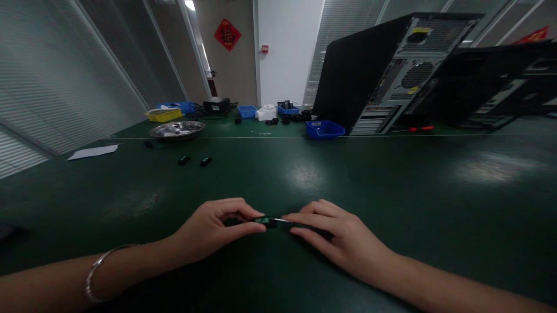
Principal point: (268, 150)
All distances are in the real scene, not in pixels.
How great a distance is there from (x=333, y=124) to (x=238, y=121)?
1.508 feet

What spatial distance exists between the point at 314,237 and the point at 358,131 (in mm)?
562

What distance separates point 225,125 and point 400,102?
724mm

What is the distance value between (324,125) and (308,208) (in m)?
0.510

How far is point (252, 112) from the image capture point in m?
0.781

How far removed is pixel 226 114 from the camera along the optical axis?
0.841 metres

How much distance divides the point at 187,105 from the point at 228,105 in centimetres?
26.5

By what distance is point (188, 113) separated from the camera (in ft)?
2.741

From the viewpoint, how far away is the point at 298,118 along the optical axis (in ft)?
2.359

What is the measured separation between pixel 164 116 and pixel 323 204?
2.928 feet

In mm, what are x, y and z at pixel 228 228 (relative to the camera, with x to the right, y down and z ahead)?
(-52, 136, 177)

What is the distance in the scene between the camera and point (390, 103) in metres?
0.479

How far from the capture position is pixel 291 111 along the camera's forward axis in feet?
2.621

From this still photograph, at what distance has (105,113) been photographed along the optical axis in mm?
1619

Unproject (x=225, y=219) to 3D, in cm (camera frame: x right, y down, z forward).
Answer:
(-6.8, 15.0, 22.1)

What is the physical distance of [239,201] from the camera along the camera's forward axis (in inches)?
8.03

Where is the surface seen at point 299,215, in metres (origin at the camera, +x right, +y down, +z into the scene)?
(0.046, 0.125, 0.197)

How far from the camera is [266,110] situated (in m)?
0.735
